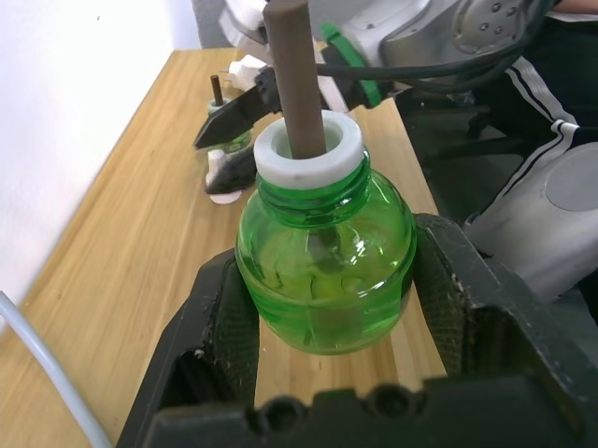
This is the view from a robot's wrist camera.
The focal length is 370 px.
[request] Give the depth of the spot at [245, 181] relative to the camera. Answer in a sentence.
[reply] It's about 308mm away.
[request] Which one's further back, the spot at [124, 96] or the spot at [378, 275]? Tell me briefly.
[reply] Probably the spot at [124, 96].
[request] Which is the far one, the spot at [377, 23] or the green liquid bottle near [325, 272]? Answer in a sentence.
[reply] It would be the spot at [377, 23].
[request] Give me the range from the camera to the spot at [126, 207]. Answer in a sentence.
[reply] It's 316mm away.
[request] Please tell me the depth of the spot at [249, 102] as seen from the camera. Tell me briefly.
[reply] 281mm.
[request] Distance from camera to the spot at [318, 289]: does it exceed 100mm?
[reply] No
